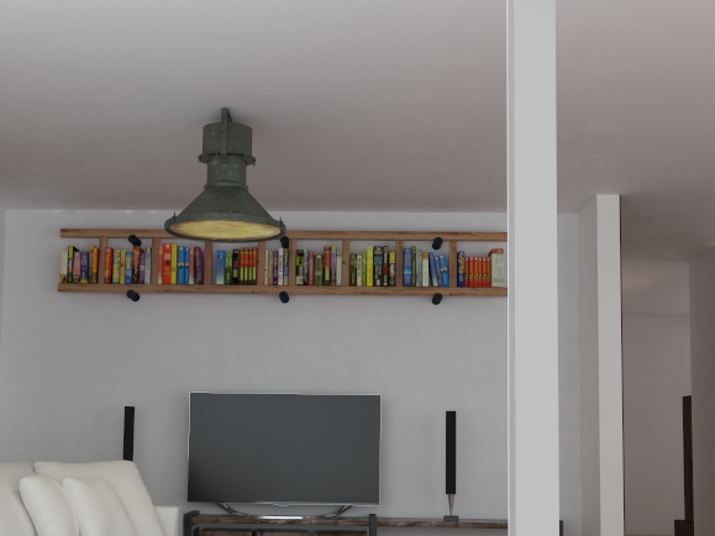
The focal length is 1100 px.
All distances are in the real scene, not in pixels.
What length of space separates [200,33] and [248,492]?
3.52m

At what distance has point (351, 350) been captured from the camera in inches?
285

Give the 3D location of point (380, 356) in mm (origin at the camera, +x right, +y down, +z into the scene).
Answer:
(154, 585, 7233)

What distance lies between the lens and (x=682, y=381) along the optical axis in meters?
12.8

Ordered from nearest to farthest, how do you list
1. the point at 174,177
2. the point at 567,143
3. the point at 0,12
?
the point at 0,12 → the point at 567,143 → the point at 174,177

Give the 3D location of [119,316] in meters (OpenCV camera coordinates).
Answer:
(-1.60, 0.33, 7.26)

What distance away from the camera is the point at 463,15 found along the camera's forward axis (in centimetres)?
408

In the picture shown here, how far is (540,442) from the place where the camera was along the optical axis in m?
2.22

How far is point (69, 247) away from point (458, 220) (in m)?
2.58

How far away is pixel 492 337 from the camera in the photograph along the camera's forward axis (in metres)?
7.26

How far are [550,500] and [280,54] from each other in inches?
107

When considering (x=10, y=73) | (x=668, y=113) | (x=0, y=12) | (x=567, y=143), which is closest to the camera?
(x=0, y=12)

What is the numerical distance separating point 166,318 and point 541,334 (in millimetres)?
5276

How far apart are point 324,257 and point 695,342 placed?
11.7ft

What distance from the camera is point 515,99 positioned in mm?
2338

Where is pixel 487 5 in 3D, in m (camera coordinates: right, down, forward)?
(0.46, -0.93, 3.99)

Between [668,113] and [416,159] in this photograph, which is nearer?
[668,113]

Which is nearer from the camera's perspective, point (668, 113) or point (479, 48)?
point (479, 48)

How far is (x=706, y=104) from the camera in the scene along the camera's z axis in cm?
510

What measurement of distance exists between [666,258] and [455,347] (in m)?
2.69

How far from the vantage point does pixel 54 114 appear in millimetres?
5264

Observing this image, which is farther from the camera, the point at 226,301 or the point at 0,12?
the point at 226,301

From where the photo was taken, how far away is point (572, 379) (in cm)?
721
